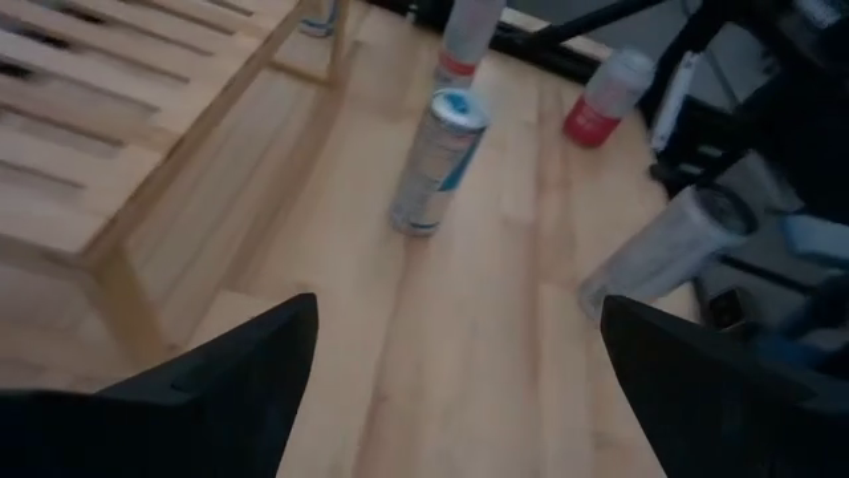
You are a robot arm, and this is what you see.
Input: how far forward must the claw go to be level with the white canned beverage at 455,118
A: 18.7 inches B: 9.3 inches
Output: B
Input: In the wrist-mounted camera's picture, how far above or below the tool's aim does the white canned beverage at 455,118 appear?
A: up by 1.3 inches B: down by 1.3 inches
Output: A
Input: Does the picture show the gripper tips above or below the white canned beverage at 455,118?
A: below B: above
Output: A
